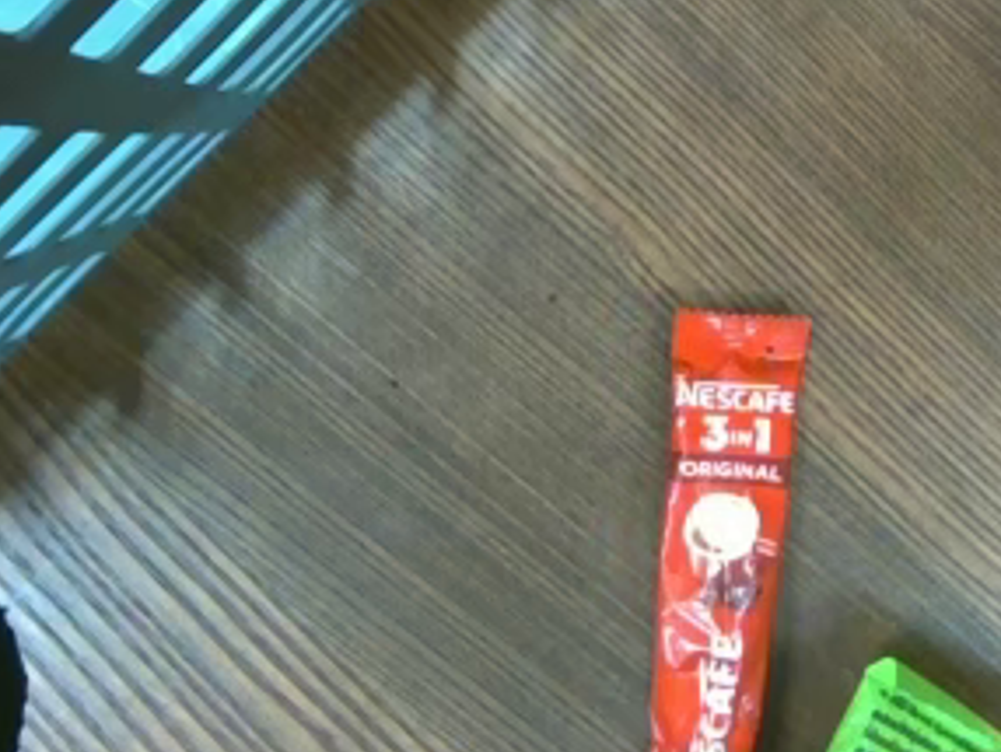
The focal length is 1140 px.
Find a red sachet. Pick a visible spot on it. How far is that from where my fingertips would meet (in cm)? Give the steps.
Where the fingertips would meet: pixel (580, 650), depth ≈ 9.5 cm
Red sachet: pixel (740, 351), depth ≈ 28.6 cm
Forward = object depth - fingertip depth = 28.6 - 9.5 = 19.1 cm
Right of the fingertips ≈ 3.8 cm
Down from the fingertips ≈ -0.8 cm
Straight-line distance = sqrt(forward^2 + right^2 + down^2) = sqrt(19.1^2 + 3.8^2 + (-0.8)^2) = 19.5 cm
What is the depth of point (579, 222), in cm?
29.0
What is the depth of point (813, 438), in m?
0.29
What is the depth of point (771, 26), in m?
0.29
